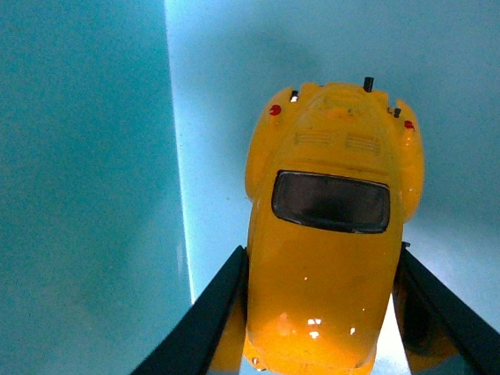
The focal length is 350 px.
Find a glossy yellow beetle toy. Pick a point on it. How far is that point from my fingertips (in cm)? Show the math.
Where the fingertips would meet: pixel (312, 249), depth ≈ 10.2 cm
Glossy yellow beetle toy: pixel (335, 165), depth ≈ 8.3 cm
Forward = object depth - fingertip depth = 8.3 - 10.2 = -1.9 cm
Right of the fingertips ≈ 0.4 cm
Down from the fingertips ≈ -2.4 cm
Total distance = sqrt(forward^2 + right^2 + down^2) = sqrt((-1.9)^2 + 0.4^2 + (-2.4)^2) = 3.1 cm
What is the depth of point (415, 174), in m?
0.093
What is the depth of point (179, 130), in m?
0.144
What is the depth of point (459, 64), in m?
0.119
